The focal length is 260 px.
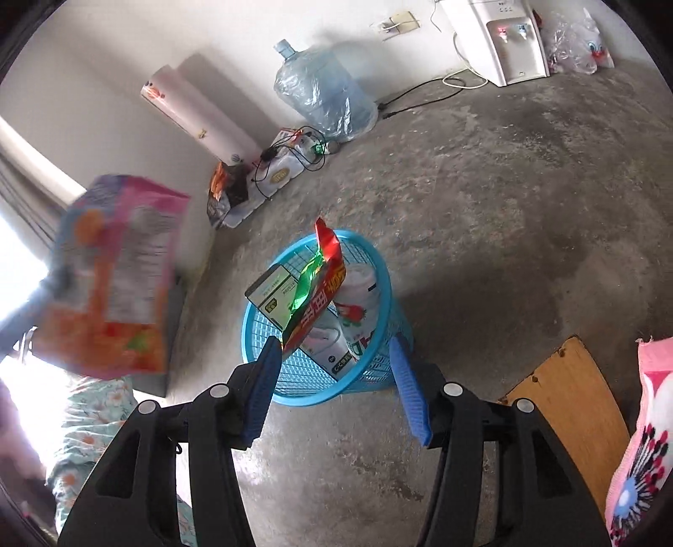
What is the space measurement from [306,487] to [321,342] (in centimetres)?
34.9

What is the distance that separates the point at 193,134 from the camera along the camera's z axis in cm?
91.6

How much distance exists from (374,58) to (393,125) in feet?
1.181

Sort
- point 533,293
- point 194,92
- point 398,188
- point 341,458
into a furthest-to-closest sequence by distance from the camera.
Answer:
point 194,92 > point 398,188 > point 341,458 > point 533,293

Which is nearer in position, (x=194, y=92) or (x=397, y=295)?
(x=397, y=295)

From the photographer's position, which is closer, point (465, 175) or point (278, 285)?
point (278, 285)

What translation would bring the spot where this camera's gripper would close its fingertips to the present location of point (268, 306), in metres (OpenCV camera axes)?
(-0.094, 0.004, 0.233)

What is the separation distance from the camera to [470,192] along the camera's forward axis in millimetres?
511

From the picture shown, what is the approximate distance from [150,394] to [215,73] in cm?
151.3

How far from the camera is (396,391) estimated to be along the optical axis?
0.425 m

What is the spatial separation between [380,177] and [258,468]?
0.862 m

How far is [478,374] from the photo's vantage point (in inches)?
13.92

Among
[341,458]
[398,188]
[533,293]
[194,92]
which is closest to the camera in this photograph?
[533,293]

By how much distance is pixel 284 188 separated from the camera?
1023 mm

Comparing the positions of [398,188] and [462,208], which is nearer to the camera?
[462,208]

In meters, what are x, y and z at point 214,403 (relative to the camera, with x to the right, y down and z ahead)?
(-0.039, 0.041, 0.071)

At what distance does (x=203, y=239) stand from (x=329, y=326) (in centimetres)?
107.6

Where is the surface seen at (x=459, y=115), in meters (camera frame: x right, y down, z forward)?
(0.407, -0.526, 0.643)

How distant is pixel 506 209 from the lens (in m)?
0.440

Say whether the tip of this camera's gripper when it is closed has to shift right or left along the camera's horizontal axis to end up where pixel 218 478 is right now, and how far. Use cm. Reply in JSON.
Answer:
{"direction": "left", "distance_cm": 2.9}

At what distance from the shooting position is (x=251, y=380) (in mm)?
88

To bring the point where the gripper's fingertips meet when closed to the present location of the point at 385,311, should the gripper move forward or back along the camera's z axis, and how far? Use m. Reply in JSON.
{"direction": "forward", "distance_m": 0.135}

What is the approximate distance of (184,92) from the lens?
30.08 inches

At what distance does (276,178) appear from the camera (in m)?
1.002

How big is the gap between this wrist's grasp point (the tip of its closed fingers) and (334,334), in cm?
28.2

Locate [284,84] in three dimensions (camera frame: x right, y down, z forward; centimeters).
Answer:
(-17.8, -70.3, 73.6)

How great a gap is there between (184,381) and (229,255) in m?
0.568
